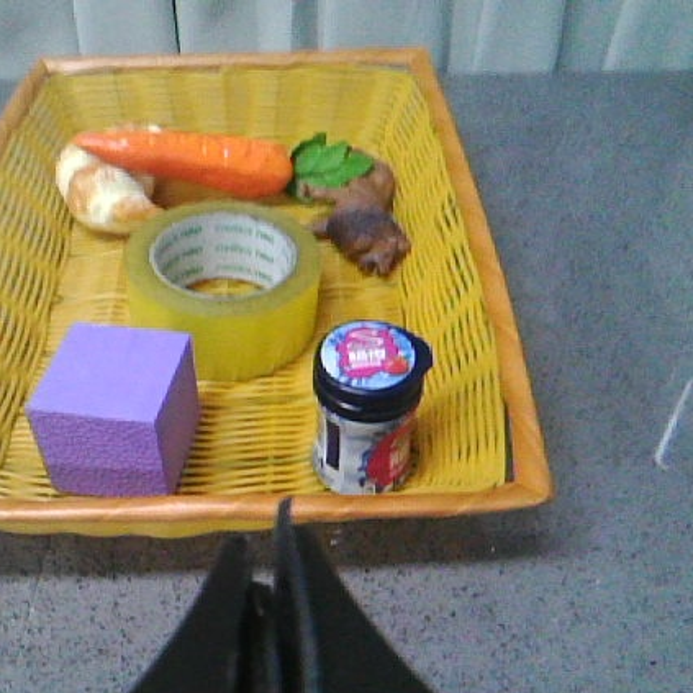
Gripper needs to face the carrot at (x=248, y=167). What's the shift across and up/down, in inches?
left by 0.4 inches, then up by 0.5 inches
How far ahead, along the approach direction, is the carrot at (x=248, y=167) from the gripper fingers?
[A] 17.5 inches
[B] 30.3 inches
A
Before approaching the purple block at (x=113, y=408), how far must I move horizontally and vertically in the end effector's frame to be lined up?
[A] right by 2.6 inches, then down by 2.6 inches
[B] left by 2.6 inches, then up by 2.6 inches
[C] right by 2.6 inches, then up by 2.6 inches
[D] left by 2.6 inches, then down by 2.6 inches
D
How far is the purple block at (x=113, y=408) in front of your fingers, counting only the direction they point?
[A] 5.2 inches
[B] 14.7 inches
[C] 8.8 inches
C
